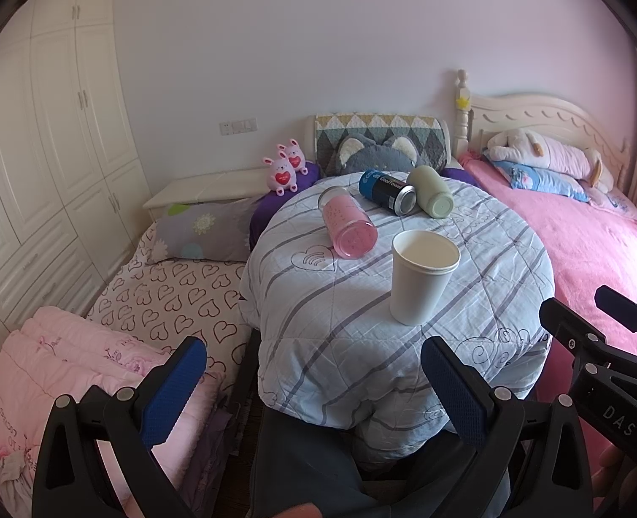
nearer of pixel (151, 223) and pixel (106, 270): pixel (106, 270)
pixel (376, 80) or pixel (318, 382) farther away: pixel (376, 80)
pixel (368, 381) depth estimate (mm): 297
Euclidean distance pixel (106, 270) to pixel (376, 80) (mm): 2098
